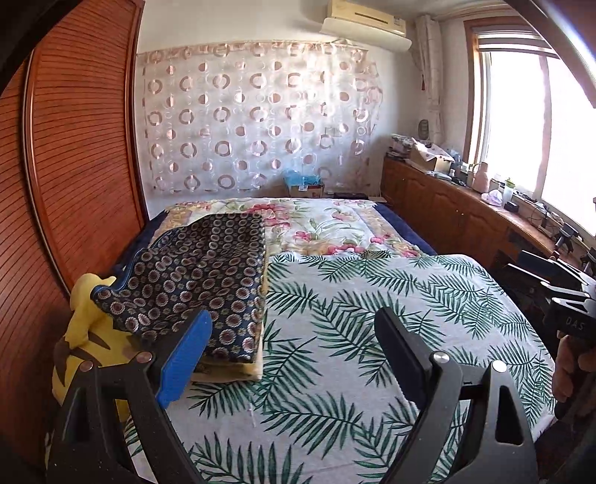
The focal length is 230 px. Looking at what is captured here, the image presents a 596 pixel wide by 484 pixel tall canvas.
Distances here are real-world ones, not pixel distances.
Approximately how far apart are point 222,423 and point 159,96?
2085 millimetres

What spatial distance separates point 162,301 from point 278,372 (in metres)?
0.147

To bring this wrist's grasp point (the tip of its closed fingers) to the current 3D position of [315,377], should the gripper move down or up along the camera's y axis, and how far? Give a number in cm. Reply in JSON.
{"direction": "down", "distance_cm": 10.6}

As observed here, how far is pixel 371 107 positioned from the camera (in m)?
1.660

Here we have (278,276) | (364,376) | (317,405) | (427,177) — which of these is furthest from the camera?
(427,177)

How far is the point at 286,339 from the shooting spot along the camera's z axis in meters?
0.270

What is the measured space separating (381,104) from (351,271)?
198.0cm

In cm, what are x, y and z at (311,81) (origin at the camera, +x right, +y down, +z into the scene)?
(16.0, -137.3, 150.4)

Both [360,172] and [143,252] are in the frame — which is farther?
[360,172]

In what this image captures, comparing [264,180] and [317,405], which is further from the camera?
[264,180]

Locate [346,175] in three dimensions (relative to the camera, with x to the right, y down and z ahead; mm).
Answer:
(500, -679, 1981)

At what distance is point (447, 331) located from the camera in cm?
26.6

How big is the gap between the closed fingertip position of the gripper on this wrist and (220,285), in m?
0.136

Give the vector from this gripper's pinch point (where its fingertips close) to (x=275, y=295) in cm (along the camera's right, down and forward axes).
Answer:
(-2.4, 3.3, 20.7)

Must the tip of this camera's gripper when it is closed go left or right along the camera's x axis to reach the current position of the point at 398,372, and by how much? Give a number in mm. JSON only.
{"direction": "right", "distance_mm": 43}

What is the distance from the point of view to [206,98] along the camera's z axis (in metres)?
1.440

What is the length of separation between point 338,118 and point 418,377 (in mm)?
2038

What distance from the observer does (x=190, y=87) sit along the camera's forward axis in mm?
1356

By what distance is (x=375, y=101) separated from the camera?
1.634 meters

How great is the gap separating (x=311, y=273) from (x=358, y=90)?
1.923 m

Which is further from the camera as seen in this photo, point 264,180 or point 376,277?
point 264,180

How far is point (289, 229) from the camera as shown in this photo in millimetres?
1077

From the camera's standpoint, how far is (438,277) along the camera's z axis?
0.371 meters

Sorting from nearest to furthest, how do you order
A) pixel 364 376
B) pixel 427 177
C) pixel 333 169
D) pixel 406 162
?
pixel 364 376
pixel 427 177
pixel 406 162
pixel 333 169

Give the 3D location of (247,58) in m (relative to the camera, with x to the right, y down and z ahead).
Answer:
(-0.353, -1.512, 1.314)

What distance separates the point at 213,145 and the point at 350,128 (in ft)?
3.852

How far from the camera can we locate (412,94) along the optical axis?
1.607 m
